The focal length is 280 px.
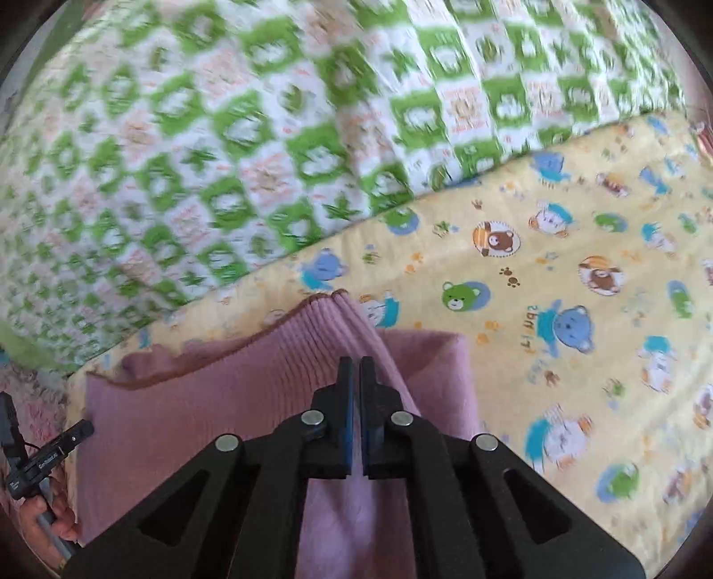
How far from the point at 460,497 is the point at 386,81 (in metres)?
0.201

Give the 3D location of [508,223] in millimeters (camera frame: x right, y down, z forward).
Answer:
(103, -48, 157)

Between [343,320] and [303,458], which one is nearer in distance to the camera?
[303,458]

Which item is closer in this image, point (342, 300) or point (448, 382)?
point (448, 382)

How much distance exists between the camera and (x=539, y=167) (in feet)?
0.525

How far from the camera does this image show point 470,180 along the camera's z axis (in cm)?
18.0

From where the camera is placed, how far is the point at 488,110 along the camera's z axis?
0.149 metres

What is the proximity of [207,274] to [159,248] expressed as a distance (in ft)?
0.178

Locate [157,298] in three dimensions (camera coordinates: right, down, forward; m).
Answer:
(-0.210, 0.003, 0.238)

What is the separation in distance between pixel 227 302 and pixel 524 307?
222 millimetres

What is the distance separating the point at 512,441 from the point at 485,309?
0.072m

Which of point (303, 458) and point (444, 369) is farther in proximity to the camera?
point (444, 369)

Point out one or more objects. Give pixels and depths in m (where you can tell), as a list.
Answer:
- yellow bear-print sheet (579, 311): 0.110 m
- brown-edged hem (314, 297)

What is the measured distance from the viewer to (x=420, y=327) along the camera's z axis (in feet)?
0.493

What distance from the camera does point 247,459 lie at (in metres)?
0.064

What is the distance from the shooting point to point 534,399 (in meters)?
0.102

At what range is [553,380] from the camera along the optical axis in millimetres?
102

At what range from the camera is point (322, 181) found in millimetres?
186
